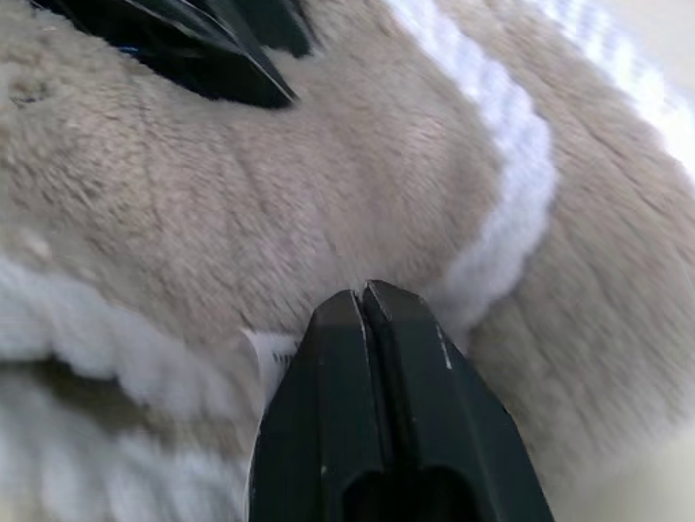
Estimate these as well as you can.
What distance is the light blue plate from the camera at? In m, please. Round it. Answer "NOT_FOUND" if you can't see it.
NOT_FOUND
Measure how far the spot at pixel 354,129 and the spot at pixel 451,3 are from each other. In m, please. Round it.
0.04 metres
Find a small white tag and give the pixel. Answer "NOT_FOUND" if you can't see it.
271,354
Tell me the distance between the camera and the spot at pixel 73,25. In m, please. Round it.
0.09 metres
